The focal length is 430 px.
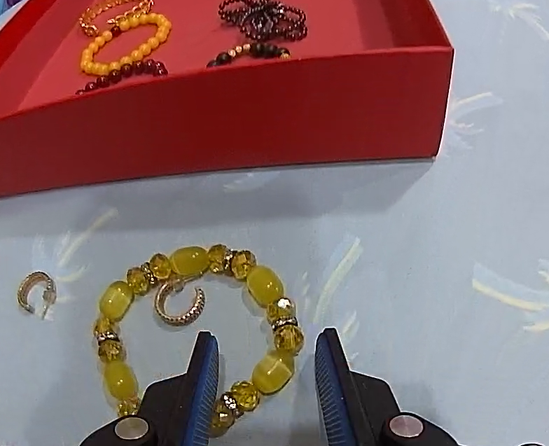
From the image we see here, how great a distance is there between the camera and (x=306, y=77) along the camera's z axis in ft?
0.44

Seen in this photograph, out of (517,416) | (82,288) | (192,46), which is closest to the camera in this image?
(517,416)

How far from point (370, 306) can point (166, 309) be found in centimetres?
6.9

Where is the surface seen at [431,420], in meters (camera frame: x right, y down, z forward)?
(0.046, 0.056, 0.110)

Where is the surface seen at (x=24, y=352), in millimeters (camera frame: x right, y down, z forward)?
(-97, 50, 144)

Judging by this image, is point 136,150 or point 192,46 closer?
point 136,150

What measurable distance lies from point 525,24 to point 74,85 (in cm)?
27.7

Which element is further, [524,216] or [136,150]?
[136,150]

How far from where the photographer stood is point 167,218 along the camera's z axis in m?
0.17

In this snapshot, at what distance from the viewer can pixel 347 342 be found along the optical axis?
12.9 cm

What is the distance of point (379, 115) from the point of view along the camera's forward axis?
0.14m

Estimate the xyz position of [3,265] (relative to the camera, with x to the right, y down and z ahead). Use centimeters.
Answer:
(-12.4, 1.8, 17.1)

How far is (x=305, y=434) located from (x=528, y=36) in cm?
23.5

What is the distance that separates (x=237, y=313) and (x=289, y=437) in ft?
0.15

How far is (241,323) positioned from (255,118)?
70 mm

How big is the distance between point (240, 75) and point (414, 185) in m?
0.07

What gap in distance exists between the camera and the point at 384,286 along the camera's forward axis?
0.14 meters

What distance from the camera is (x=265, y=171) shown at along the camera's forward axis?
172 millimetres

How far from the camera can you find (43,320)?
15.1cm

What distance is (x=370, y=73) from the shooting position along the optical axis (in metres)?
0.13

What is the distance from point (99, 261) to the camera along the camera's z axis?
16.2cm

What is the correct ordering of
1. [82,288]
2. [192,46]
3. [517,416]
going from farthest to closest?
[192,46] → [82,288] → [517,416]

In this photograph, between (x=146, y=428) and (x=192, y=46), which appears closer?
(x=146, y=428)
